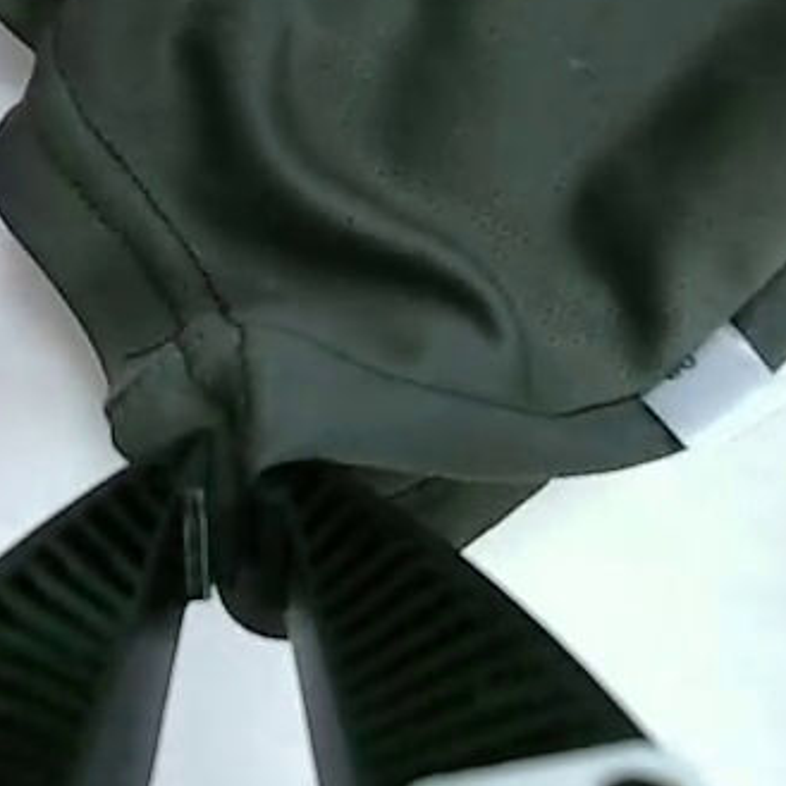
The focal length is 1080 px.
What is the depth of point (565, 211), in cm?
15.7
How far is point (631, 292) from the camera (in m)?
0.157
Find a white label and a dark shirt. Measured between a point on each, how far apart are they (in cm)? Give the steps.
White label: pixel (722, 393), depth ≈ 16.4 cm
Dark shirt: pixel (490, 94), depth ≈ 15.4 cm
Offset in the image plane ≈ 5.7 cm
Depth offset = 16.4 - 15.4 = 1.0 cm
Total distance = √(offset in the image plane² + depth offset²) = √(5.7² + 1.0²) = 5.8 cm
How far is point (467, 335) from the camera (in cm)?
15.5
